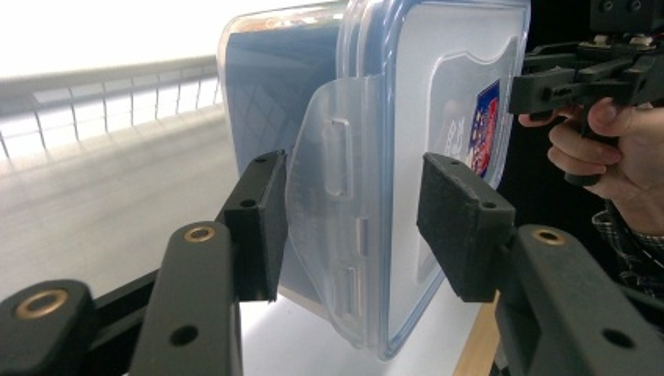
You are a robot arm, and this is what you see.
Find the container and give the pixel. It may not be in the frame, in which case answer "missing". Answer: (437, 77)
